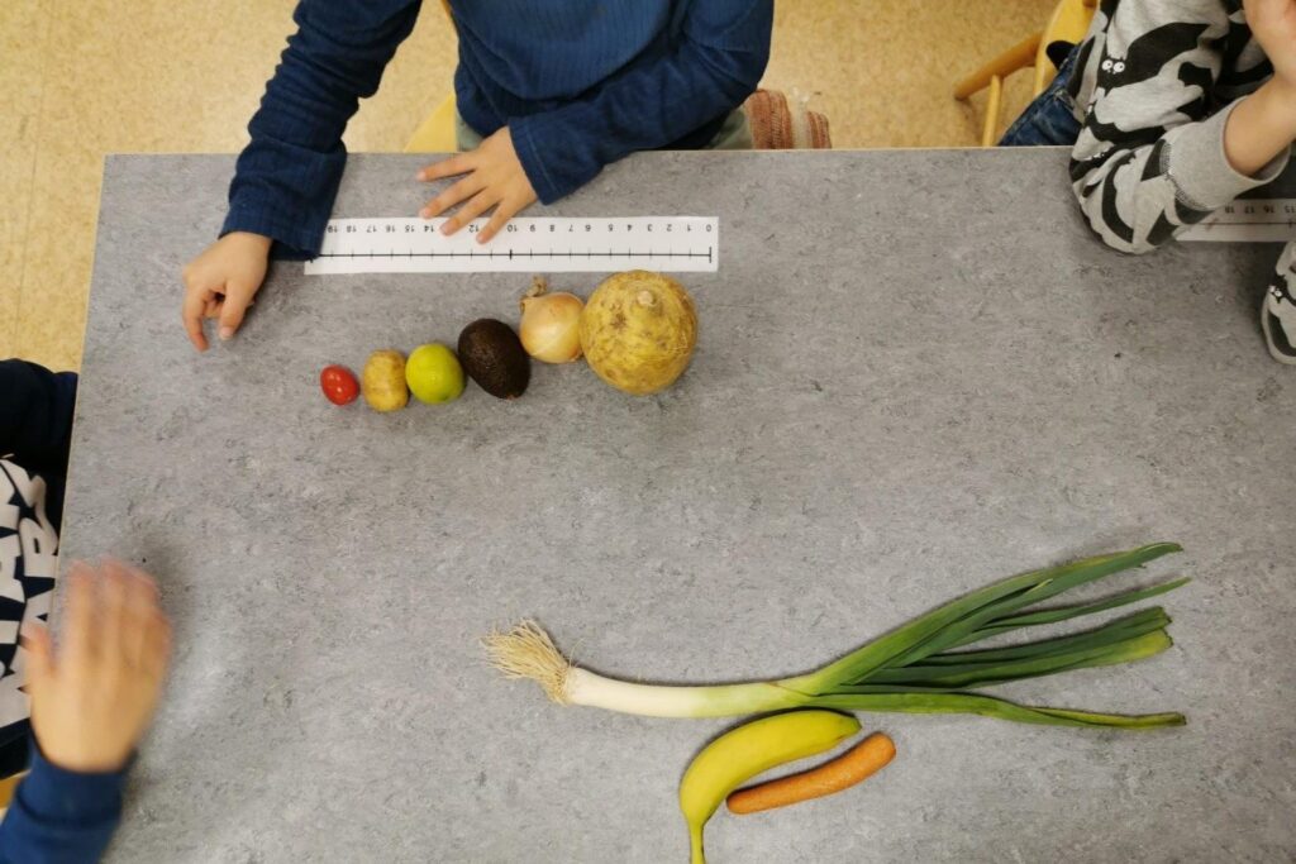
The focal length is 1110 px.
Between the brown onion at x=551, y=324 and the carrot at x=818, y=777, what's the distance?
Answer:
About 20.2 inches
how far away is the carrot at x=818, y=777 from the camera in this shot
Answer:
About 42.5 inches
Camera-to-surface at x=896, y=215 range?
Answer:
About 45.6 inches
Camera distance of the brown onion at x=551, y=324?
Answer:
About 43.0 inches
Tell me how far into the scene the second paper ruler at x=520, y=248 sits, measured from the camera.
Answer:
About 45.7 inches
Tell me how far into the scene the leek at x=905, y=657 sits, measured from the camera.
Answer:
About 42.4 inches
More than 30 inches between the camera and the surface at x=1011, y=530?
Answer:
Yes
